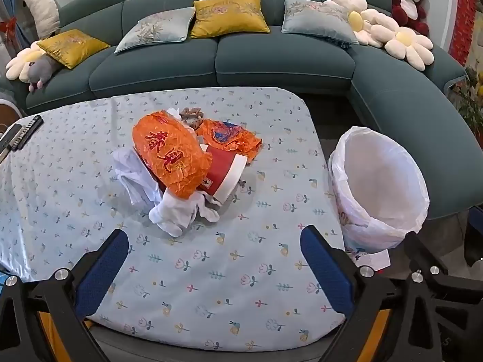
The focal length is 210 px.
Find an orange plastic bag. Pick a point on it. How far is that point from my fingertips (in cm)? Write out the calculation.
Where the fingertips would meet: at (212, 221), depth: about 13.1 cm
Orange plastic bag: at (170, 152), depth: about 30.0 cm
Ahead = object depth - fingertip depth = 30.0 - 13.1 = 16.9 cm
Right of the fingertips: about -6.0 cm
Down from the fingertips: about -5.6 cm
Distance = sqrt(ahead^2 + right^2 + down^2) = sqrt(16.9^2 + (-6.0)^2 + (-5.6)^2) = 18.8 cm
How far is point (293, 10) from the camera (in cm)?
91.4
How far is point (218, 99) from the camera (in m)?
0.533
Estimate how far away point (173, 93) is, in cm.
57.7
